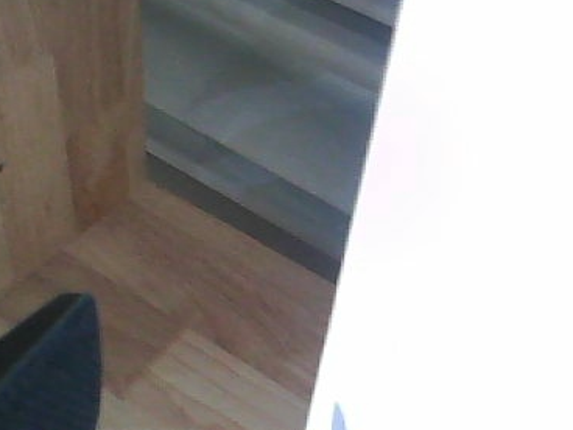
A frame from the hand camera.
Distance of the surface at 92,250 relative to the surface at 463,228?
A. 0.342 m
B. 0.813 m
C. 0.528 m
C. 0.528 m
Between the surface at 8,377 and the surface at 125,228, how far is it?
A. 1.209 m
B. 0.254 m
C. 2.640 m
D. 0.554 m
D. 0.554 m
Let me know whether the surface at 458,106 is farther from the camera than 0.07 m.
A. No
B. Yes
B. Yes
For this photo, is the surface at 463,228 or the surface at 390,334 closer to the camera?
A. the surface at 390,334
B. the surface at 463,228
B. the surface at 463,228
